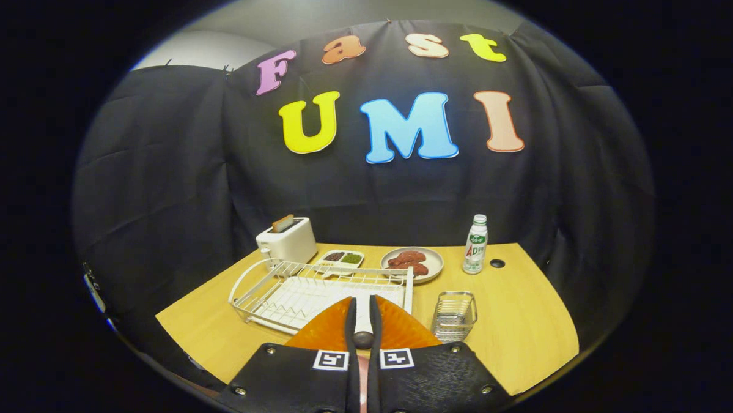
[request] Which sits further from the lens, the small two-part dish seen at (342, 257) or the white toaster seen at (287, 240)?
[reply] the small two-part dish
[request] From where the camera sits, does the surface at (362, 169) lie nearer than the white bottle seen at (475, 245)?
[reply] nope
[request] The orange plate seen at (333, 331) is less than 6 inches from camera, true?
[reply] yep
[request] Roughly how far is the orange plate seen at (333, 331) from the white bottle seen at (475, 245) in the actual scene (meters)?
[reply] about 0.517 meters
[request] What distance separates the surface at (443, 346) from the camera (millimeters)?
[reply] about 62 millimeters
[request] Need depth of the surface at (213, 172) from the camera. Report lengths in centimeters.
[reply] about 80.3 centimeters
